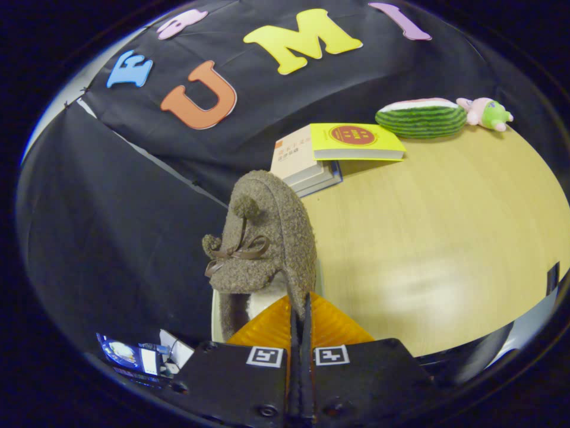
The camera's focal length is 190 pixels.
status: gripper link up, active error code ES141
Q1. For the point located at (x=447, y=238) and the spot at pixel (x=451, y=284), which is farther from the camera? Answer in a sentence.
A1. That's the point located at (x=447, y=238).

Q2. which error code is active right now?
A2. ES141

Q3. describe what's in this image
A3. A wrist or hand-held gripper camera view of a fuzzy brown shoe at the gripper, with books, a watermelon-like object and a pink and green toy on a wooden table, and colorful letters on black cloth behind.

Q4. what's the real distance the spot at pixel (x=441, y=315) to the point located at (x=447, y=238)
Answer in a sentence.
A4. That's roughly 18.5 cm.

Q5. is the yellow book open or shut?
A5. The yellow book is shut.

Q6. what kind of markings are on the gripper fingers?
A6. Each one has a black and white square tag on it.

Q7. Which has more distance from the camera: the watermelon-slice toy located at (x=422, y=117) or the spot at pixel (x=164, y=167)? Answer in a sentence.
A7. The spot at pixel (x=164, y=167) sits farther back.

